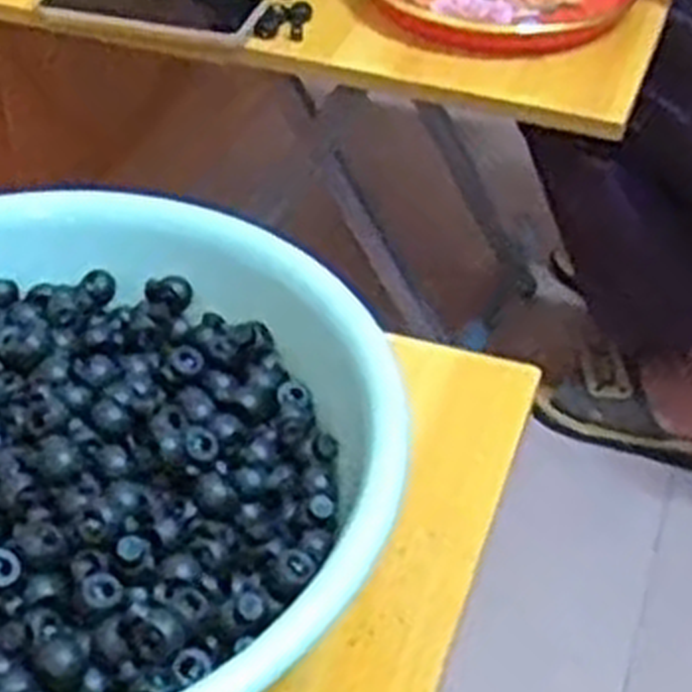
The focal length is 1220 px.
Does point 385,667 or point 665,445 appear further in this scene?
point 665,445

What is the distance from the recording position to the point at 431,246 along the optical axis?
4.872 ft

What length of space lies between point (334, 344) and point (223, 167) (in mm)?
703

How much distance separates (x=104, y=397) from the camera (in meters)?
0.518

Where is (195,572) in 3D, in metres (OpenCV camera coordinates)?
(-0.055, 0.083, 0.454)

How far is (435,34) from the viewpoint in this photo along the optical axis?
90.3 cm

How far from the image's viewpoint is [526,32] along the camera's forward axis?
2.974ft

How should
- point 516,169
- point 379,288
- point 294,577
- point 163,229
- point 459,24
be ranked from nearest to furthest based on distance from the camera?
point 294,577
point 163,229
point 459,24
point 379,288
point 516,169

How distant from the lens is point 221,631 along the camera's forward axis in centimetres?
43.9

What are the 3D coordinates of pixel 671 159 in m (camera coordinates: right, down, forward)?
(0.280, -0.161, 1.040)

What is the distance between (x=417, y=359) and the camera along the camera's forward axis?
0.645 metres

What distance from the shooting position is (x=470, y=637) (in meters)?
1.112

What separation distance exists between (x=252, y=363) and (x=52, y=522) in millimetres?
126

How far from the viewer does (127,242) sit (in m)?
0.582

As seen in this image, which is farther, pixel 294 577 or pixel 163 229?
pixel 163 229

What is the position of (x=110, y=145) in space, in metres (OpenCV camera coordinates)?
(-0.235, -0.200, 1.216)

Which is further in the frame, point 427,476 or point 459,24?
point 459,24

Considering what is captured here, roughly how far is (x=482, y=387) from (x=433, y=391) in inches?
1.22

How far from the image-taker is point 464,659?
108.5 centimetres

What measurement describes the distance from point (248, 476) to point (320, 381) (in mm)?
63

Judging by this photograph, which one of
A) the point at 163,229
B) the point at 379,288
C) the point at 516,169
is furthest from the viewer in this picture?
the point at 516,169

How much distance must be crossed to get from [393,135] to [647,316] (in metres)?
0.361
